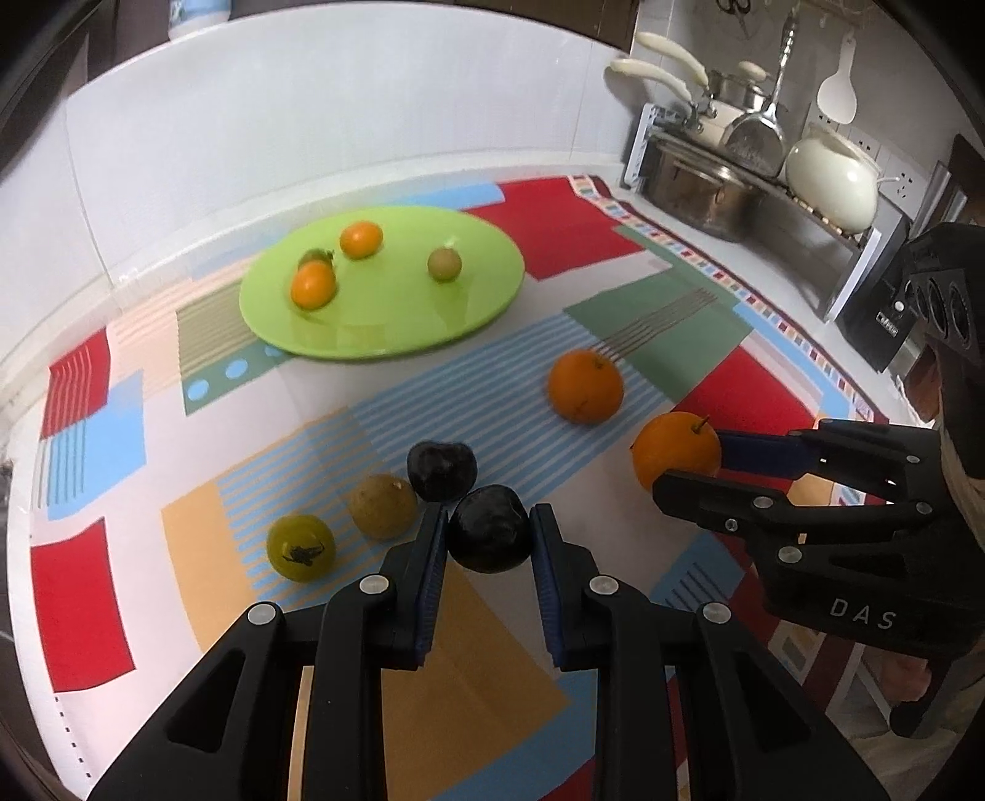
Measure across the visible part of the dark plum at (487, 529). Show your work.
Physical size ≈ 2.6 cm
Opposite edges: (477, 489), (498, 572)
Apparent size = √((498 − 477)² + (572 − 489)²) = 86 px
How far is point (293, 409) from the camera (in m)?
0.19
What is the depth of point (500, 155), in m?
0.38
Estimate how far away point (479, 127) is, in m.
0.34
